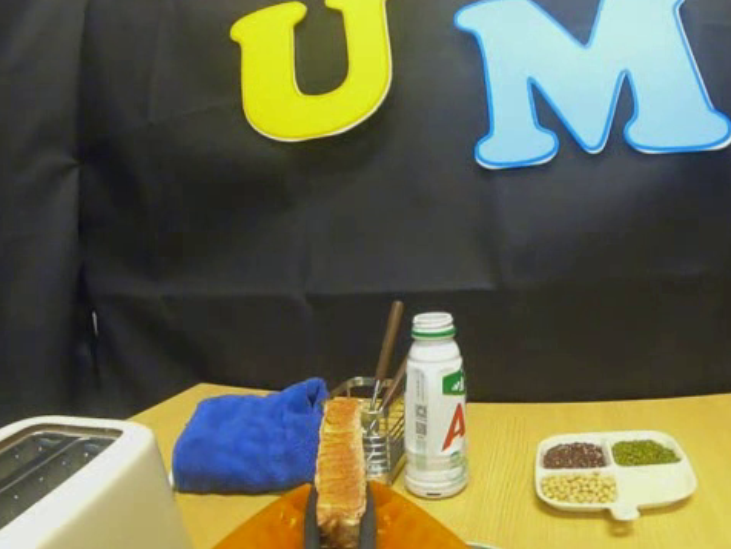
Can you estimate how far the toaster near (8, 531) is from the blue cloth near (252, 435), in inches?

14.1

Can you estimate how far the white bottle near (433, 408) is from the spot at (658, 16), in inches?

24.8

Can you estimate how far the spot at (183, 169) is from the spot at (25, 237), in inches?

14.9

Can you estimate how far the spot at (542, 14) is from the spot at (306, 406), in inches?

25.9

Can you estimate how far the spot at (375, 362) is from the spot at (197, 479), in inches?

13.4

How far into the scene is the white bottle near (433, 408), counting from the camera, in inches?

16.9

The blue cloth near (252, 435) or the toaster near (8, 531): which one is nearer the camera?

toaster

